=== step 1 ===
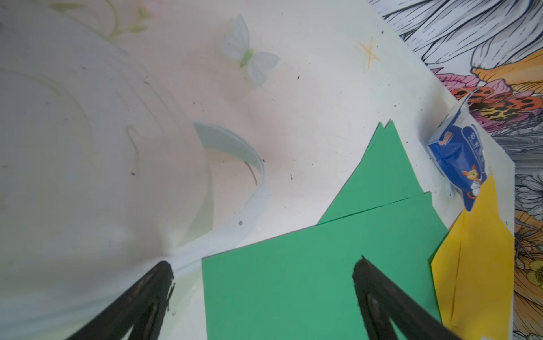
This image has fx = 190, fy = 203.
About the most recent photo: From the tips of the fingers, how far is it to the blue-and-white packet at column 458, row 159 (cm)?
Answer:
29.2 cm
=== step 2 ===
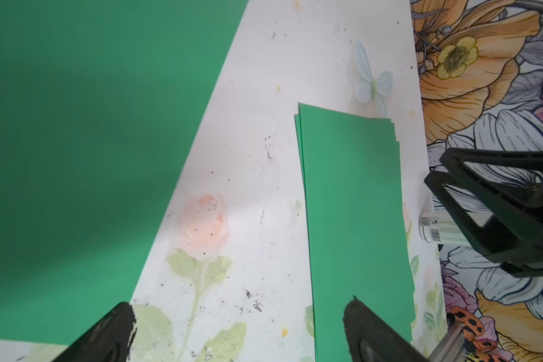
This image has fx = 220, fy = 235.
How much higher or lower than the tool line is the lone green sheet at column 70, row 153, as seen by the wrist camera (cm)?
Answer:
up by 4.6 cm
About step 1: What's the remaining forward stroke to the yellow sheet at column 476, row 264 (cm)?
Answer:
15.1 cm
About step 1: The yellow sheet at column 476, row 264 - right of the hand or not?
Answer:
yep
